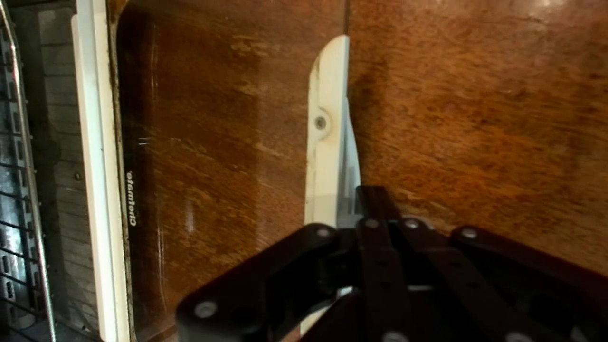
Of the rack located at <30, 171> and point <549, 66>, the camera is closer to point <549, 66>.
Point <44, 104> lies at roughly 26cm from the camera.
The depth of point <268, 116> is 20cm.
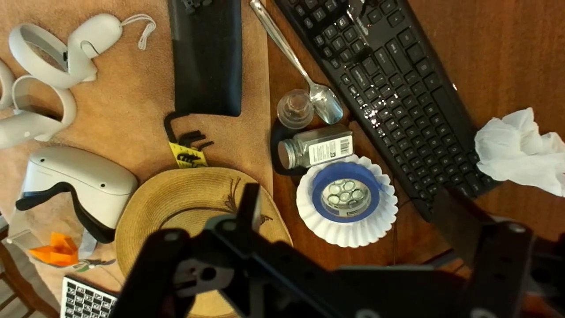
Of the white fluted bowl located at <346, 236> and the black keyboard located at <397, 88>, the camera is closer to the black keyboard.
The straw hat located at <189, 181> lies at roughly 53cm from the camera.
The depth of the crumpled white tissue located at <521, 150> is 48cm.
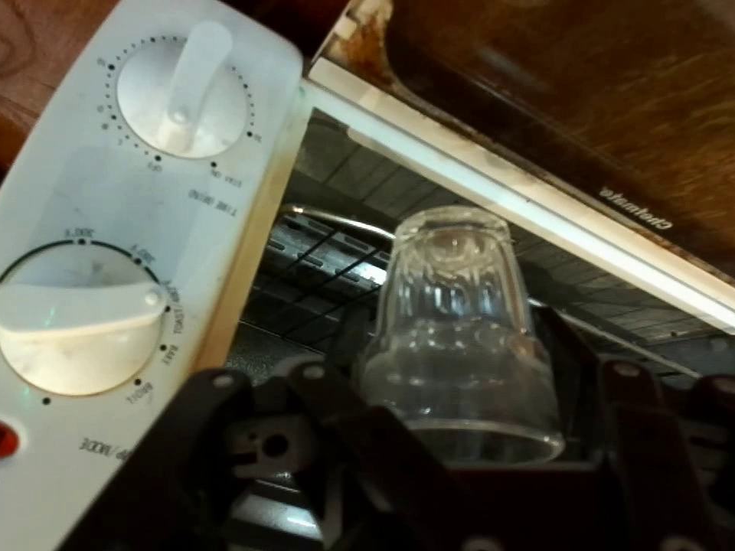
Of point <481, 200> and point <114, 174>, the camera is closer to point <114, 174>.
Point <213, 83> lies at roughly 17cm from the camera.
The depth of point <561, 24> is 19cm.
